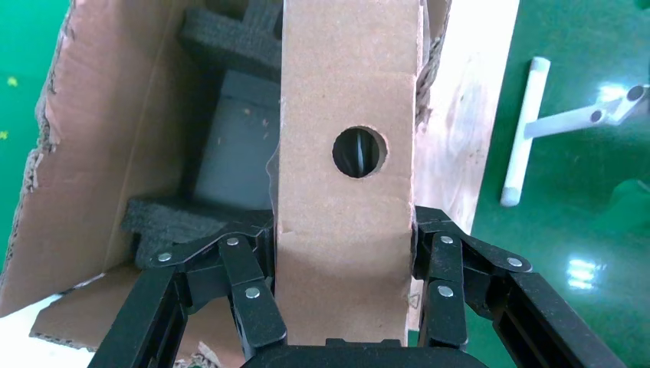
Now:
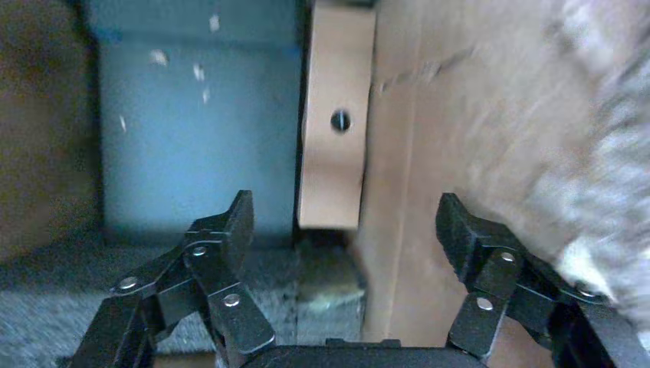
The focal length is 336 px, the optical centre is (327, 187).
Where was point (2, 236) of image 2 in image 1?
[154, 183]
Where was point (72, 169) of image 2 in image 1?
[185, 159]
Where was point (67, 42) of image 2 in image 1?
[202, 95]
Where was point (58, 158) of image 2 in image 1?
[182, 152]
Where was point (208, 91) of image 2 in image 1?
[267, 133]
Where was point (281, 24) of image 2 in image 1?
hidden
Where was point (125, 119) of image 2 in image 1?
[220, 139]
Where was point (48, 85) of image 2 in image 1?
[189, 114]
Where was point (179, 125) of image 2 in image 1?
[248, 147]
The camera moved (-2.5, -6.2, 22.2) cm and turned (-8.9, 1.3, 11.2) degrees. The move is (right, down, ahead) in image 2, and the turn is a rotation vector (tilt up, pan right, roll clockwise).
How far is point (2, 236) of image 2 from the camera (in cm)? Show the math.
Match in image 1: (154, 183)
Lens distortion: small
Without the rotation = (154, 183) rotated by (8.9, -1.3, -11.2) degrees = (141, 166)
Shift in x = 141 − 2 = 139 px
Pixels from centre = 141 − 327 = -186 px
Depth = (focal length × move right − pixels from centre × move ahead) ÷ shift = (336 × (-2.5) − (-186) × 22.2) ÷ 139 = (-840 − (-4129.2)) ÷ 139 = 3289.2 ÷ 139 = 23.7 cm
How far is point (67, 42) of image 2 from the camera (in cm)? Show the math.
Match in image 1: (202, 95)
Lens distortion: small
Without the rotation = (202, 95) rotated by (8.9, -1.3, -11.2) degrees = (165, 64)
Shift in x = 165 − 67 = 98 px
Pixels from centre = 165 − 327 = -162 px
Depth = (focal length × move right − pixels from centre × move ahead) ÷ shift = (336 × (-2.5) − (-162) × 22.2) ÷ 98 = (-840 − (-3596.4)) ÷ 98 = 2756.4 ÷ 98 = 28.1 cm
